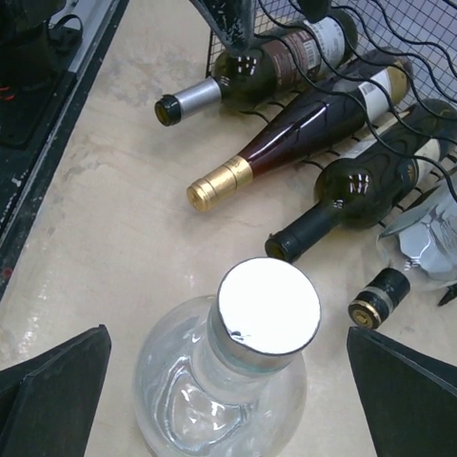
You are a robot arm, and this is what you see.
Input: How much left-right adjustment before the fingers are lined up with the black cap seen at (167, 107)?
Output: left 6.1 centimetres
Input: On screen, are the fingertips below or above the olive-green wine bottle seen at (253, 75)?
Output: below
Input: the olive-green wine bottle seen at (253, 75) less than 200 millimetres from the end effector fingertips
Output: no
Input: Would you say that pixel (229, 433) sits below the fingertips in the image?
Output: yes
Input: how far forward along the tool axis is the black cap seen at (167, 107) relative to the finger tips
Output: approx. 30.5 centimetres
